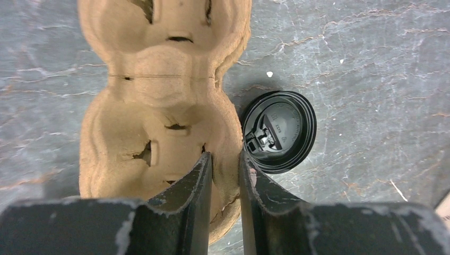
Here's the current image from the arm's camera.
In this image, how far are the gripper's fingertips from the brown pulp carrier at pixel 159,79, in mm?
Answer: approx. 63 millimetres
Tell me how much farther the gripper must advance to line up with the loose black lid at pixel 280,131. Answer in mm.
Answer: approx. 83 millimetres
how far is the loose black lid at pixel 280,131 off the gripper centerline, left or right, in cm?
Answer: right by 6.2 centimetres
